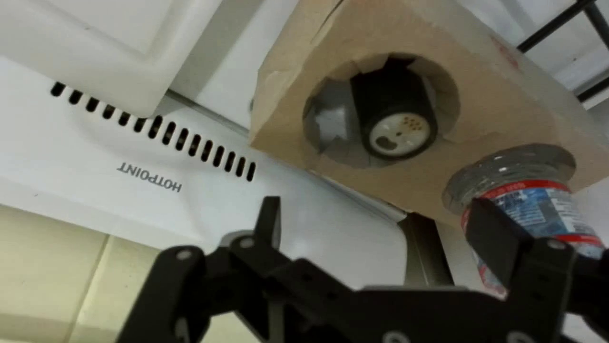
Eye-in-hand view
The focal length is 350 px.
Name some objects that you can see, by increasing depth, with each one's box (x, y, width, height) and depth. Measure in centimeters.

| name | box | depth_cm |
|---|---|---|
| cardboard box | [250, 0, 359, 227] | 17.8 |
| plastic bottle | [443, 144, 161, 151] | 19.8 |

